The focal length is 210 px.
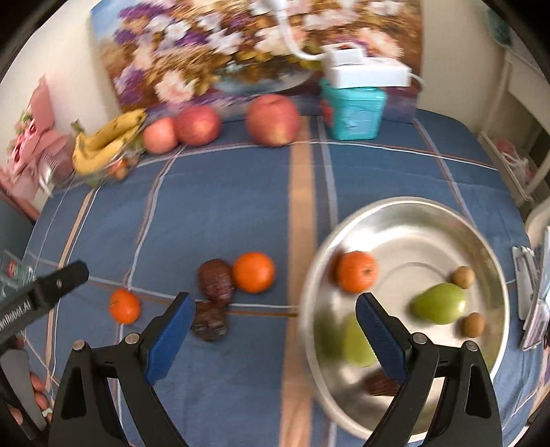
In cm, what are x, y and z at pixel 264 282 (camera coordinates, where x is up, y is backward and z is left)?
(-3.9, -17.3, 0.8)

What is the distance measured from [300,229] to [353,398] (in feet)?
0.55

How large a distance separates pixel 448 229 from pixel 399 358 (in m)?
0.19

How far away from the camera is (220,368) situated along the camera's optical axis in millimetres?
158

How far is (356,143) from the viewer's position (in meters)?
0.27

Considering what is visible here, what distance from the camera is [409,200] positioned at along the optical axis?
0.583 ft

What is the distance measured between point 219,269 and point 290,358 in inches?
3.88

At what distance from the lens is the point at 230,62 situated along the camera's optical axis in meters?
0.25

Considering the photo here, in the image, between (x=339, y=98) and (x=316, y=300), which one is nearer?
(x=316, y=300)

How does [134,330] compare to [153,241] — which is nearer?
[134,330]

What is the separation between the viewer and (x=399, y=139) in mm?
267

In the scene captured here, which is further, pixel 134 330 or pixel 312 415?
pixel 134 330

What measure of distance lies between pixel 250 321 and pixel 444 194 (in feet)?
0.93

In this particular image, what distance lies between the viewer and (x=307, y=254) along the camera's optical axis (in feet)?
0.65

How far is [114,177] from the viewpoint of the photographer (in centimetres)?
30.0

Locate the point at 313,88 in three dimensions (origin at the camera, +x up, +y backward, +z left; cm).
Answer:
(24.0, -27.7, -6.3)

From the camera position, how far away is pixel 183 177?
273 mm

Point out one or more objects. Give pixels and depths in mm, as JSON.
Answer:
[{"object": "green pear", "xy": [439, 303], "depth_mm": 131}, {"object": "steel bowl", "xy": [412, 220], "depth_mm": 184}]
